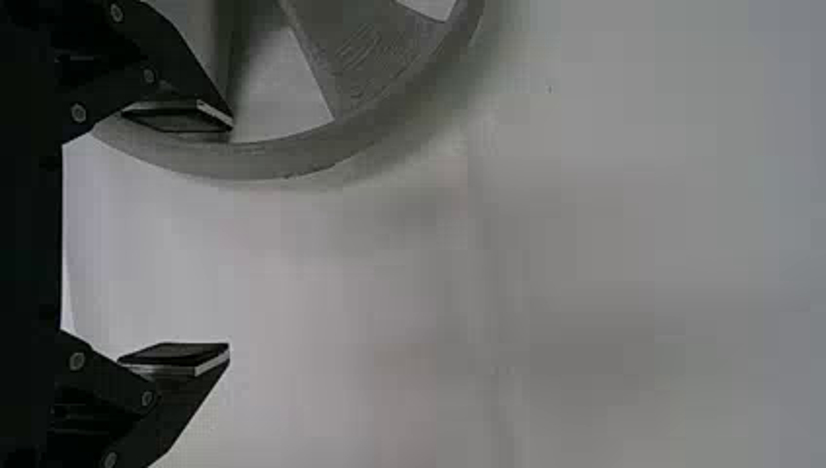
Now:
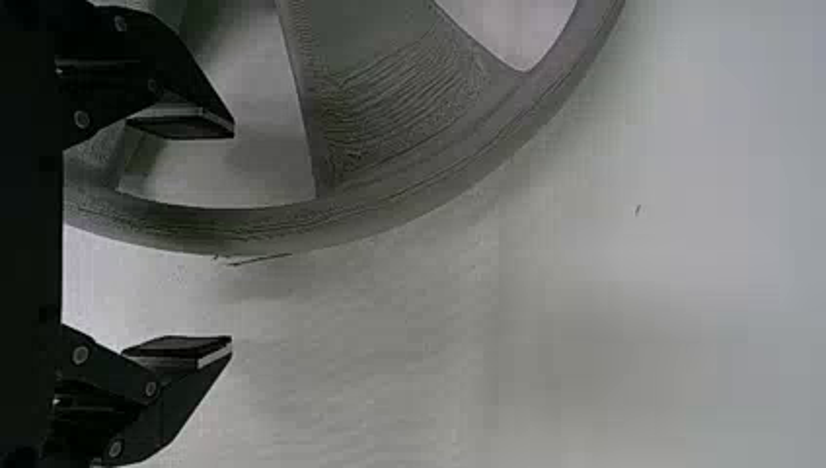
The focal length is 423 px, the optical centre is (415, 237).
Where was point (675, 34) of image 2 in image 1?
out of view
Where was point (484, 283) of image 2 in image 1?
[460, 164]
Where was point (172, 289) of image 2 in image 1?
[258, 219]
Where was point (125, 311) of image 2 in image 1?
[231, 241]
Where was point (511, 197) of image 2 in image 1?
[463, 104]
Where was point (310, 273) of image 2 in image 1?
[345, 186]
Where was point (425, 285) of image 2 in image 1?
[422, 174]
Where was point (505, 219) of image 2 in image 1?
[463, 119]
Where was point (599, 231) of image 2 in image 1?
[527, 111]
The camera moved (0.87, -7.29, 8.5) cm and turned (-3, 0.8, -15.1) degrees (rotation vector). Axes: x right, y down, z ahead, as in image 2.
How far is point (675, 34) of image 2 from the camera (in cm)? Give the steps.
Same point in image 1: out of view, so can't triangulate
Depth ≈ 19.6 cm
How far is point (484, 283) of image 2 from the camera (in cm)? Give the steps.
Same point in image 1: (460, 164)
Lens distortion: small
With the camera's turn undone = (460, 164) rotated by (3, -0.8, 15.1) degrees = (475, 155)
Shift in y = 155 − 283 = -128 px
Pixels from centre = 155 − 237 = -82 px
Depth = (focal length × move down − pixels from centre × move ahead) / shift = (423 × (-7.29) − (-82) × 8.5) / (-128) = (-3083.67 − (-697)) / (-128) = -2386.67 / (-128) = 18.6 cm
